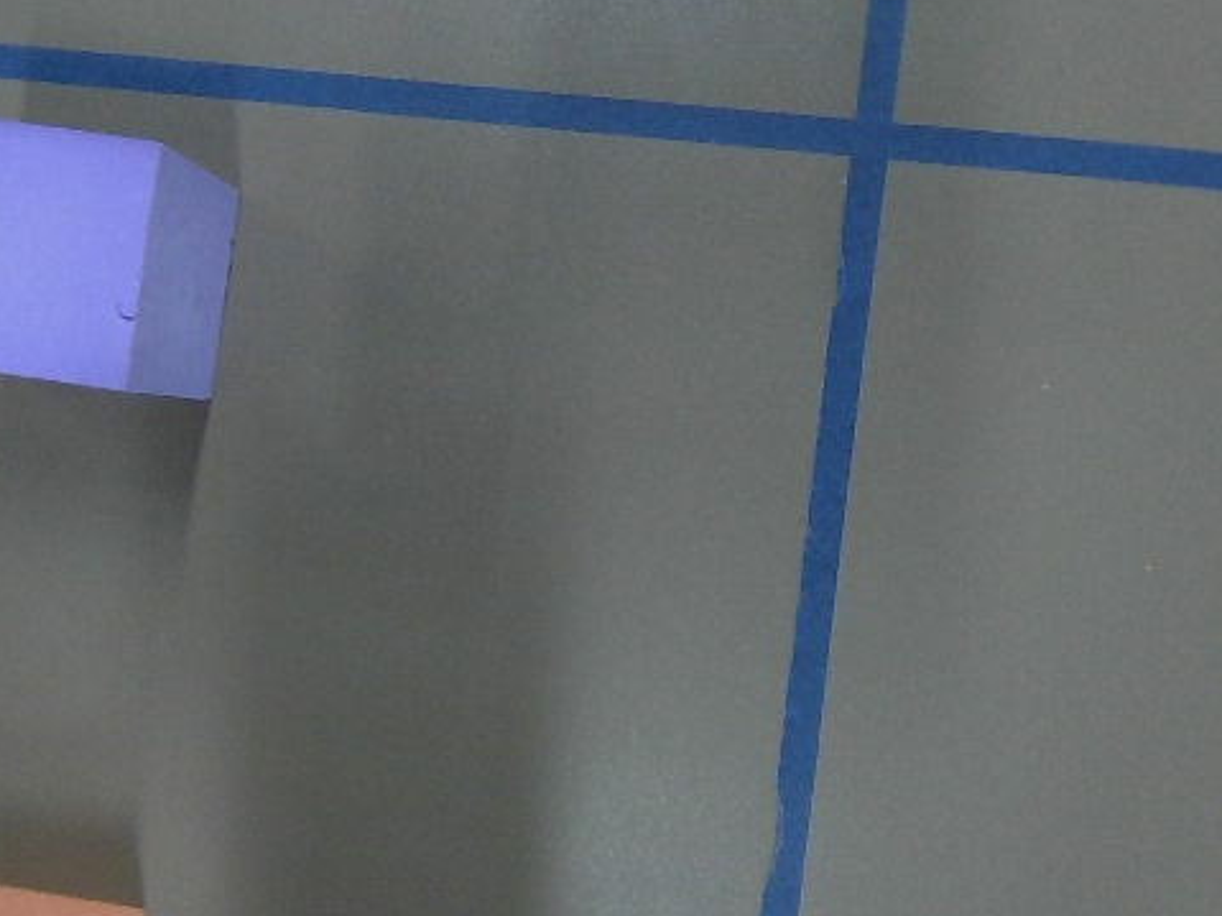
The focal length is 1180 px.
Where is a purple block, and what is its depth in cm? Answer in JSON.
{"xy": [65, 256], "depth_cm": 27.7}
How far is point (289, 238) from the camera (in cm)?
33.7
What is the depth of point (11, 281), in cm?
27.7
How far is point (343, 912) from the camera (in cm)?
33.6
